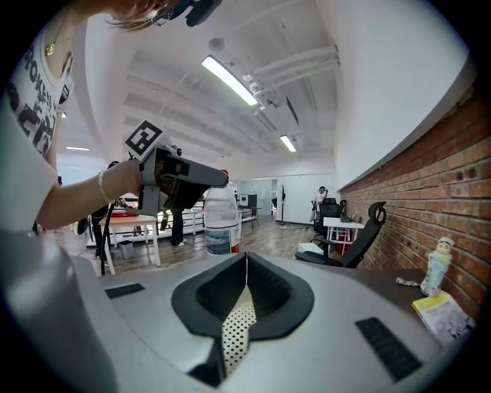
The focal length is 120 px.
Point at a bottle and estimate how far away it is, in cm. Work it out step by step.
Location: (220, 205)
Endpoints: (220, 187), (222, 254)
Size in pixels = √((222 - 220)² + (254 - 187)²) = 67 px
Physical size ≈ 11.4 cm
Distance = focal length · physical size / size in pixels = 120 · 11.4 / 67 = 20.4 cm
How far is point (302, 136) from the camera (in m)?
3.487
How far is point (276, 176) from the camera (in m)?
5.319
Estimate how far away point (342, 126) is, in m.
1.701
